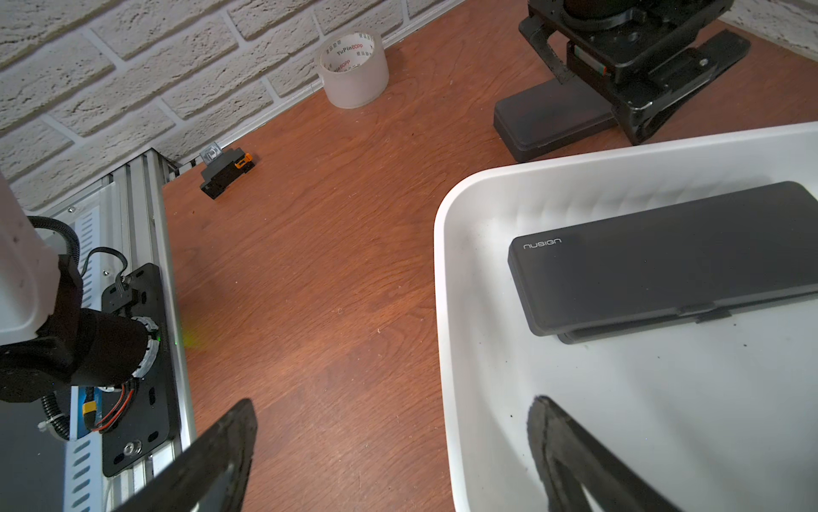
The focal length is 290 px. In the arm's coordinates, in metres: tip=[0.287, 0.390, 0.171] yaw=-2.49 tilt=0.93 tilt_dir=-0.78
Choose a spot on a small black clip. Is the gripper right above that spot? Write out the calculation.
Small black clip: at (226, 171)
Spot straight below the gripper: (430, 408)
Offset right in the image ≈ -0.261 m
Offset up in the image ≈ 0.260 m
Image right, in the arm's axes = (cos(yaw), sin(yaw)) = (cos(-2.49), sin(-2.49)) = (-0.795, -0.606)
Image up, in the arm's axes = (-sin(yaw), cos(yaw)) = (0.606, -0.795)
Move = offset right · image right + offset up · image up = -0.261 · (-0.795, -0.606) + 0.260 · (0.606, -0.795) = (0.365, -0.049) m
New position = tip + move = (0.287, 0.390) + (0.365, -0.049) = (0.652, 0.341) m
Distance to move = √(0.365² + (-0.049)²) = 0.368 m
Lined up (within 0.02 m)? 0.368 ≥ 0.02, so no
